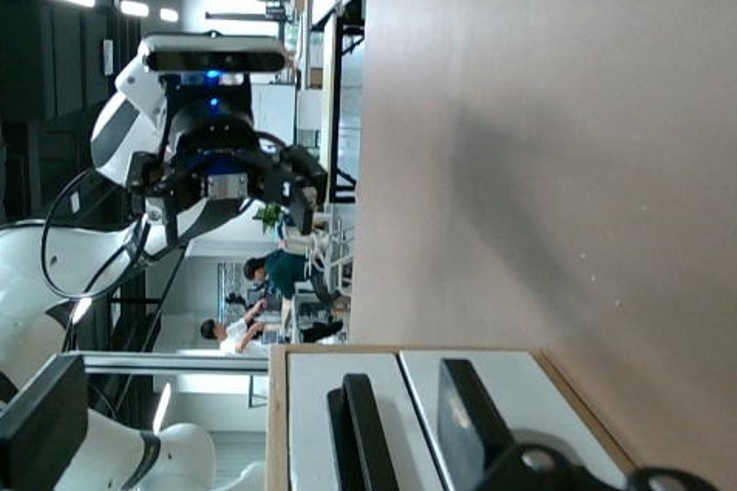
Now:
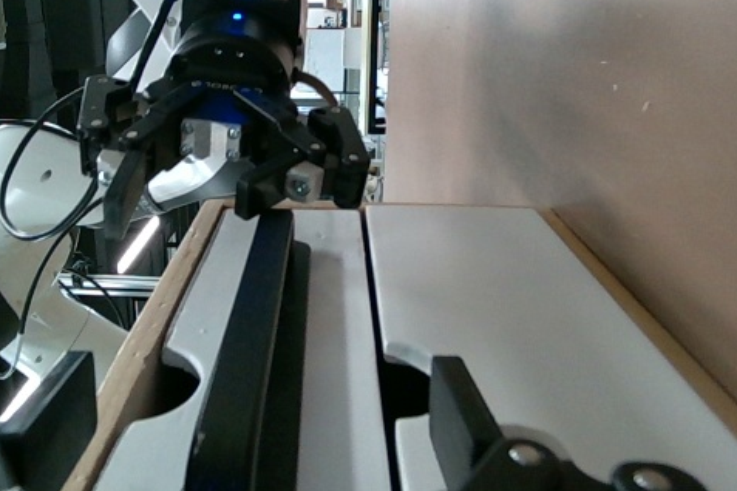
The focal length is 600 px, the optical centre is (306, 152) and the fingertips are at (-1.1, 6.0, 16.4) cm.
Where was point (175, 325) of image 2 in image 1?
[293, 472]
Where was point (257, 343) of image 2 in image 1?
[362, 488]
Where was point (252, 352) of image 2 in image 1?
out of view
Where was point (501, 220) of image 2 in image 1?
[505, 363]
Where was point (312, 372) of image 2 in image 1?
out of view
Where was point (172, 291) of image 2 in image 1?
[281, 444]
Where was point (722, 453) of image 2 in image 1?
out of view
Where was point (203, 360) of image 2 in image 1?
out of view
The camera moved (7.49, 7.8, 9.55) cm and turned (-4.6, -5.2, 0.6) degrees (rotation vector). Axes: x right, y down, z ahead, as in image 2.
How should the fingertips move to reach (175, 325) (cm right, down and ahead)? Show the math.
Match in image 1: (293, 472)
Lens distortion: small
Without the rotation = (293, 472) rotated by (4.6, 5.2, -0.6) degrees = (350, 413)
Disparity in x = 350 - 175 = 175 px
Pixels from centre = 350 - 306 = 44 px
Depth = (focal length × move right - pixels from centre × move ahead) / disparity = (600 × 7.49 - 44 × 9.55) / 175 = (4494 - 420.2) / 175 = 4073.8 / 175 = 23.3 cm
Right of the camera = (x - centre x) × depth / focal length = (175 - 306) × 23.3 / 600 = -5.1 cm
Down from the camera = (y - centre y) × depth / focal length = (325 - 152) × 23.3 / 600 = 6.7 cm
Offset = (right, down, depth) - fingertips = (-5.1, 6.7, 23.3) - (-1.1, 6.0, 16.4) = (-4.0, 0.7, 6.9) cm
Between the fingers? no
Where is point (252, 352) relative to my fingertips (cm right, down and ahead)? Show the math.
Match in image 1: out of view, so can't triangulate
Depth by eye ≈ 17.8 cm
Right of the camera = (x - centre x) × depth / focal length = (252 - 306) × 17.8 / 600 = -1.6 cm
Down from the camera = (y - centre y) × depth / focal length = (352 - 152) × 17.8 / 600 = 5.9 cm
Offset = (right, down, depth) - fingertips = (-1.6, 5.9, 17.8) - (-1.1, 6.0, 16.4) = (-0.5, -0.1, 1.4) cm
Between the fingers? maybe
